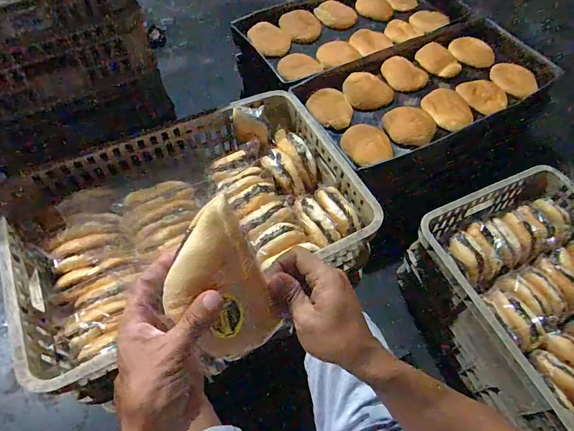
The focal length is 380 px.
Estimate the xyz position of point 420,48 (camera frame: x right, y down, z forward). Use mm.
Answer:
(453, -564, 1255)

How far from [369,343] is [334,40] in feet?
4.024

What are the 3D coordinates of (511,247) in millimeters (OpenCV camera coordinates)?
(534, 75, 868)

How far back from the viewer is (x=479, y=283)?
82.5 centimetres

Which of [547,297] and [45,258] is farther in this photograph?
[547,297]

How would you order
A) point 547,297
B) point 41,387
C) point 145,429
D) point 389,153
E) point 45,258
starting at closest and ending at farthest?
point 145,429, point 41,387, point 45,258, point 547,297, point 389,153

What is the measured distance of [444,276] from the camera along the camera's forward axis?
2.616 ft

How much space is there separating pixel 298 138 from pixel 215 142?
0.194 meters

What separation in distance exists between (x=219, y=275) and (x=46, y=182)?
0.601 m

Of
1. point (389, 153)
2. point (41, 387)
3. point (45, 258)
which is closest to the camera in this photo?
point (41, 387)

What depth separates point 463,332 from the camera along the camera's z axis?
2.628ft

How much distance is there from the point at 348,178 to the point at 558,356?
558mm

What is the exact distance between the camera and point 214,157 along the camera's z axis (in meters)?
0.899

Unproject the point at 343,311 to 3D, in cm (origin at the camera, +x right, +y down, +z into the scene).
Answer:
(5.1, 8.6, 34.0)

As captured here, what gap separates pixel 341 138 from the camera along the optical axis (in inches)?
40.84

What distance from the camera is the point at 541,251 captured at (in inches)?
34.02

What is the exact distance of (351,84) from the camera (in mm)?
1141

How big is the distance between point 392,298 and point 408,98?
598 mm

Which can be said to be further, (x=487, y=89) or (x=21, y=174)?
(x=487, y=89)

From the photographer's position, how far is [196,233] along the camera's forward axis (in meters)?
0.310

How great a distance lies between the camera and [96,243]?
29.12 inches

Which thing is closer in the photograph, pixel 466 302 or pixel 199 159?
pixel 466 302

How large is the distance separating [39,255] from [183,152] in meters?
0.343
